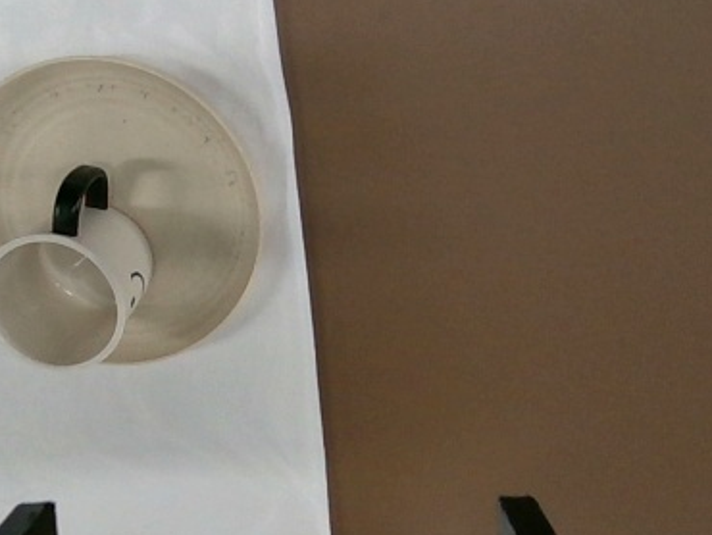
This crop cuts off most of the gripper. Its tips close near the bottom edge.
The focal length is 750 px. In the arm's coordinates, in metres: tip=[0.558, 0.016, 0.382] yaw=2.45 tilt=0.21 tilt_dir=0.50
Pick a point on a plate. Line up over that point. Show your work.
Plate: at (187, 162)
Going straight down, the gripper lands at: (349, 158)
Offset right in the picture ≈ -0.116 m
Offset up in the picture ≈ -0.003 m
Picture right, in the arm's axes = (cos(yaw), sin(yaw)) = (cos(2.45), sin(2.45)) = (-0.770, 0.638)
Picture up, in the arm's axes = (-sin(yaw), cos(yaw)) = (-0.638, -0.770)
Move = offset right × picture right + offset up × picture up = -0.116 × (-0.770, 0.638) + (-0.003) × (-0.638, -0.770) = (0.091, -0.072) m
Target = tip + move = (0.558, 0.016) + (0.091, -0.072) = (0.649, -0.056) m
Distance to move = √(0.091² + (-0.072)²) = 0.116 m
Lined up already (within 0.02 m)? 0.116 ≥ 0.02, so no
